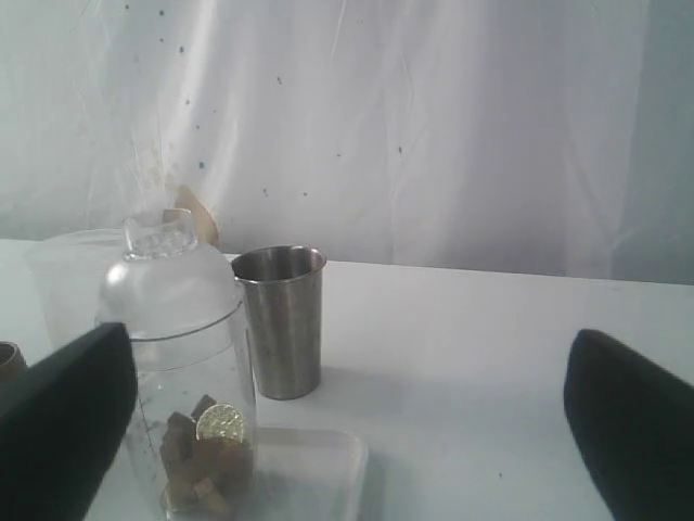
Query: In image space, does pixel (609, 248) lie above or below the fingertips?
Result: Above.
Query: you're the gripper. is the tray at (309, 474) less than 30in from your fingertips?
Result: Yes.
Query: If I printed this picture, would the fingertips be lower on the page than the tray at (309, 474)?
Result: No.
